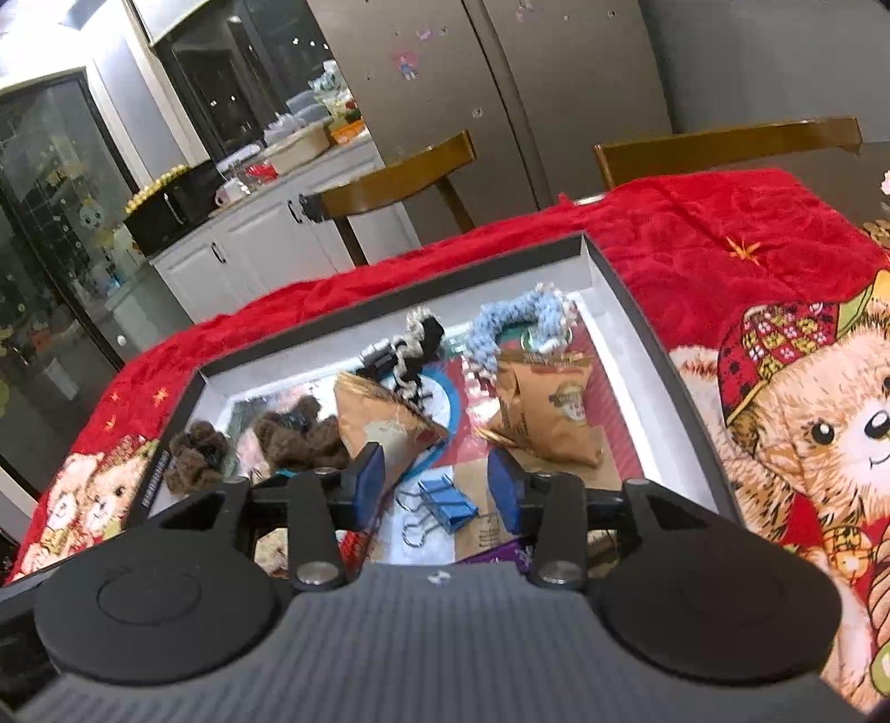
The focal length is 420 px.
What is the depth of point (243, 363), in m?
0.31
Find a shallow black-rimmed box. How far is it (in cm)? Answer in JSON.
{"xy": [672, 442], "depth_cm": 14.7}
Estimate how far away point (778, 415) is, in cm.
14.0
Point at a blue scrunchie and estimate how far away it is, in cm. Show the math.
Location: (542, 307)
Edge pixels: (468, 350), (560, 299)
Span in the image = √((560 - 468)² + (350 - 299)²) = 105 px
Physical span ≈ 5.8 cm
Distance from the camera = focal length · physical span / span in the image = 420 · 5.8 / 105 = 23.2 cm
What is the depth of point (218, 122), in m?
1.75
